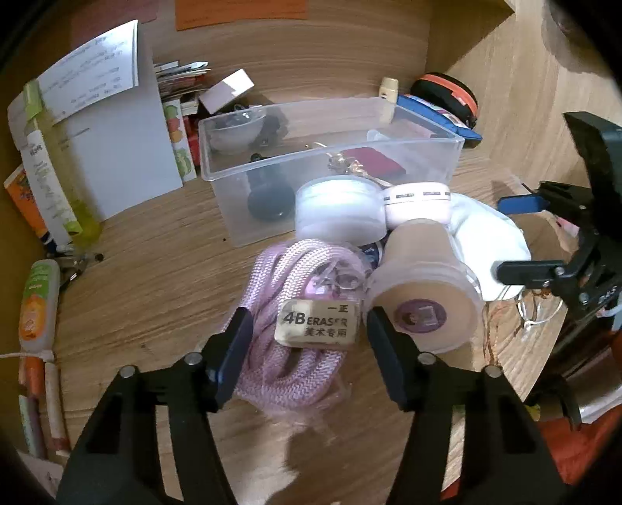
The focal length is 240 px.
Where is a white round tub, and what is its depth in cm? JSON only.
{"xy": [338, 214], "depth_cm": 14.5}
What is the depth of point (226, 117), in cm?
23.8
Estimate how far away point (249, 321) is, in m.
0.10
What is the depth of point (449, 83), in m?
0.33
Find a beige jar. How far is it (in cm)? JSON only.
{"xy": [420, 272], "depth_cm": 9.7}
